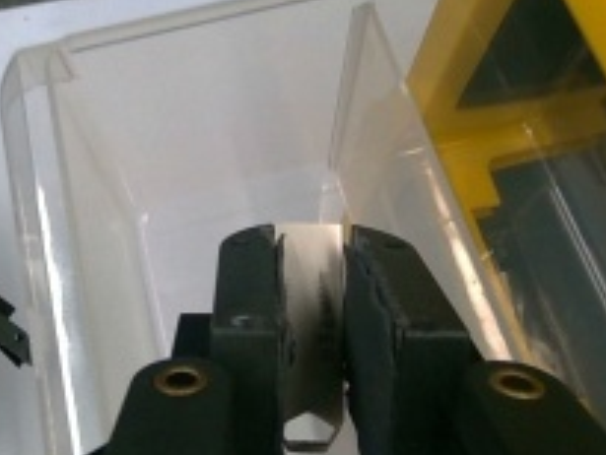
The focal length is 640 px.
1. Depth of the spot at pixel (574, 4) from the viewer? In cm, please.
approximately 12.7cm
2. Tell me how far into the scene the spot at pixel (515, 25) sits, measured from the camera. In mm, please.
approximately 167mm
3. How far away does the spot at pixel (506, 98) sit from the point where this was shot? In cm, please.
approximately 20.1cm
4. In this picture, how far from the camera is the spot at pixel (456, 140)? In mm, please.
approximately 215mm
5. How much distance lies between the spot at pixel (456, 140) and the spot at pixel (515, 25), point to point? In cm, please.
approximately 5.3cm
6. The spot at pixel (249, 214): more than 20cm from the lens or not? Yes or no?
yes
